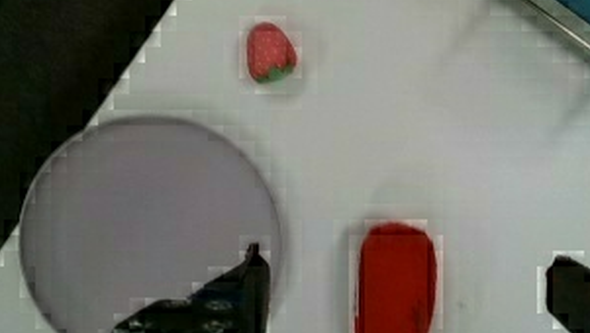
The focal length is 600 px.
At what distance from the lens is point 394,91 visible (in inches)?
19.87

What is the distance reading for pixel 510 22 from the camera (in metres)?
0.508

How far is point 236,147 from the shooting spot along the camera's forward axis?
0.499m

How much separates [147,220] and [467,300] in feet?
0.892

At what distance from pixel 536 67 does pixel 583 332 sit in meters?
0.395

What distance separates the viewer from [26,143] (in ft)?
4.117

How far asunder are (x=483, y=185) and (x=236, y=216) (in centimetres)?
20.7

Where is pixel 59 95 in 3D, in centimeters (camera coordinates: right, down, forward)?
(-49.0, -14.9, 125.7)

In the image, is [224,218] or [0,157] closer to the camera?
[224,218]

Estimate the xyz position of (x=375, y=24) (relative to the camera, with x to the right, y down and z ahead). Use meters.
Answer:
(0.067, -0.118, 0.505)

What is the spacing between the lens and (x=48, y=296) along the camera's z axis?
490mm

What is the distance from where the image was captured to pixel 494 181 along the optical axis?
50.6cm

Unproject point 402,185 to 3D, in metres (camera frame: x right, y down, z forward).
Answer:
(0.089, 0.015, 0.503)

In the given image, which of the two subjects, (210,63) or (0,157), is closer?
(210,63)

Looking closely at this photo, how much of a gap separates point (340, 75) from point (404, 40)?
6.2 cm

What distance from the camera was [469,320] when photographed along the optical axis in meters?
0.503

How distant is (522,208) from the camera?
1.662 ft

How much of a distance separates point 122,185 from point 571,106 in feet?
1.239

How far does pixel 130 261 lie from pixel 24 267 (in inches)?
3.32

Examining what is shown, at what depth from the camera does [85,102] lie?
125.9 cm

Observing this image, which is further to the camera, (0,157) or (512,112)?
(0,157)
